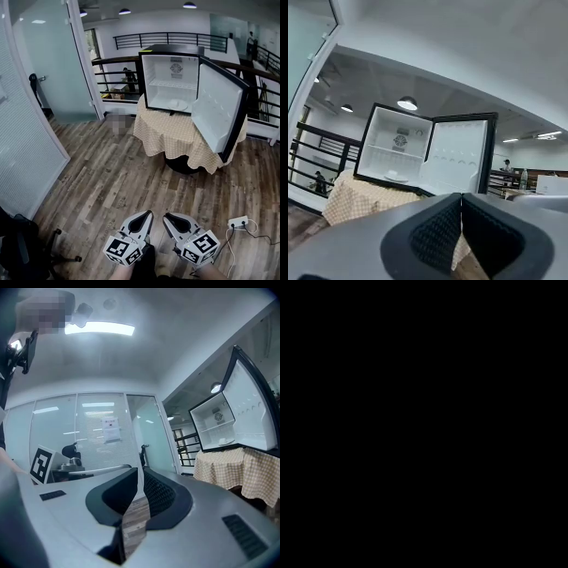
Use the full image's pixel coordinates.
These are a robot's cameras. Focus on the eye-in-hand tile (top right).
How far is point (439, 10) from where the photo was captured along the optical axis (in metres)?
2.05

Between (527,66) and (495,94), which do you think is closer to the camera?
(495,94)

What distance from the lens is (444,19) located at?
2.06m

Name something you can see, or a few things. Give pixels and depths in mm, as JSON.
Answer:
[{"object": "fridge", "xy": [397, 152], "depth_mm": 1055}]

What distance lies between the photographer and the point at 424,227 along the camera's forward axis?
72 mm

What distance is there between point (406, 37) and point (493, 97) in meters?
1.72

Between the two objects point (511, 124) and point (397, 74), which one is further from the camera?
point (511, 124)

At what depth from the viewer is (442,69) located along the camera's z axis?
194.5 cm

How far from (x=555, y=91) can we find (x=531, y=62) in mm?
972

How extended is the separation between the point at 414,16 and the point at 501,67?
6.072ft

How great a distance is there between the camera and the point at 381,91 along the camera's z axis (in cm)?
399.9

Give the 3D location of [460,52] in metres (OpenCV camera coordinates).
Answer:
(0.500, -1.474, 2.064)

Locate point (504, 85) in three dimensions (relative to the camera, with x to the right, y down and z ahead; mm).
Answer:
(1338, -975, 2153)

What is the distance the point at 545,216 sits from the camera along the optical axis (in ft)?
0.18

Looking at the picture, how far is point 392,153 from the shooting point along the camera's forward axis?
41.90 inches

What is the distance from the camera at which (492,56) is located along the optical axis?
217.2 centimetres

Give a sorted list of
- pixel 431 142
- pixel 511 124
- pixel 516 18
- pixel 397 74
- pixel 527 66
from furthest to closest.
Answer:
pixel 511 124 → pixel 397 74 → pixel 527 66 → pixel 516 18 → pixel 431 142

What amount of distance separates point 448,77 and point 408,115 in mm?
1356
